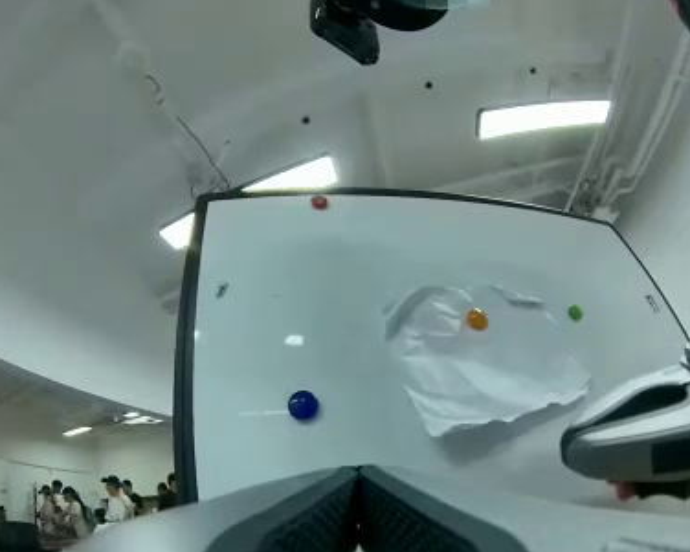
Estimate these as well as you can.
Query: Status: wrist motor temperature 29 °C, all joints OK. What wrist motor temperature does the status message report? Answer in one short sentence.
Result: The wrist motor temperature is 29 °C.
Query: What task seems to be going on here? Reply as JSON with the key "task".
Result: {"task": "handling paper and magnets on a whiteboard"}
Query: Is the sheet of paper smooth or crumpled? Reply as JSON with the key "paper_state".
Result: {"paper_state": "crumpled"}
Query: Between the spot at pixel 323,200 and the blue magnet near 303,406, what's the distance? (in m) Digits only.
Result: 0.348
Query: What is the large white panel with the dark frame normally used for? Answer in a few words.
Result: Writing and displaying notes
